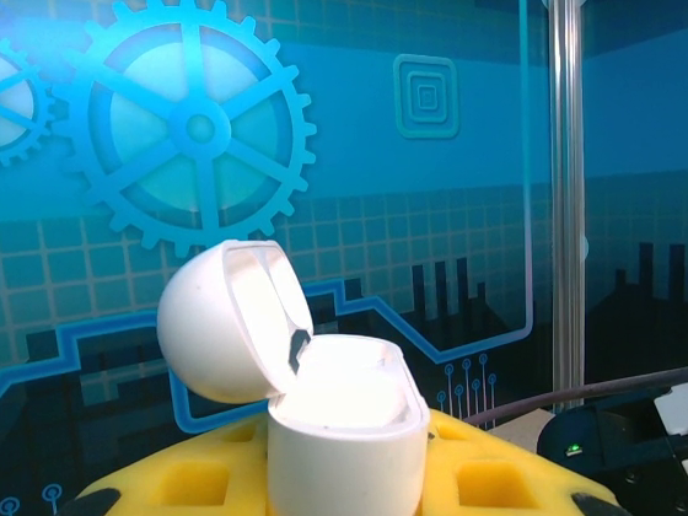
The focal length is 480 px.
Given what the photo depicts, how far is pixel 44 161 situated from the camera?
0.463 meters

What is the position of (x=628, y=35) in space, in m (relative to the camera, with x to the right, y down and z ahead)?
(0.428, -0.335, 0.723)

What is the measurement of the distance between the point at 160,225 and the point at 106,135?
10.6 cm

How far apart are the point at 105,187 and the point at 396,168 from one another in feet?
1.224

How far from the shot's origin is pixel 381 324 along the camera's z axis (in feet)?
2.215

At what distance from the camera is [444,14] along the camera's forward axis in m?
0.699

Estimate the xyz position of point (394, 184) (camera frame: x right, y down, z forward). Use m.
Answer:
(0.071, -0.102, 0.674)

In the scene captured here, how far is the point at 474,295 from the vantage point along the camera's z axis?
762 mm

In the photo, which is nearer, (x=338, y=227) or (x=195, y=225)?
(x=195, y=225)

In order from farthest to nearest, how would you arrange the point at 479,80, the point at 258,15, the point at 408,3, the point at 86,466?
1. the point at 479,80
2. the point at 408,3
3. the point at 258,15
4. the point at 86,466

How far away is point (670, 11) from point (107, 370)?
863 mm

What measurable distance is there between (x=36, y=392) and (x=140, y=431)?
0.374 ft

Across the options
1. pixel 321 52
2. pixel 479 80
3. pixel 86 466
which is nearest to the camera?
pixel 86 466

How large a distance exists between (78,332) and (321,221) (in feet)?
1.003

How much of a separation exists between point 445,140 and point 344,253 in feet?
0.778

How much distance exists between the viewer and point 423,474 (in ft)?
0.202

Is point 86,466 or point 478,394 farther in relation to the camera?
point 478,394

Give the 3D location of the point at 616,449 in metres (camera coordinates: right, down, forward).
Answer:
(0.110, 0.077, 0.193)

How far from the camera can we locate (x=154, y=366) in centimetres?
52.4

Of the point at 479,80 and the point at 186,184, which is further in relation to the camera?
the point at 479,80

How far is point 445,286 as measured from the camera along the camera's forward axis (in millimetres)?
730

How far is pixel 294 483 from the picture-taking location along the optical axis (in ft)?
0.184

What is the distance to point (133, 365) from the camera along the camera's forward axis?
0.514m
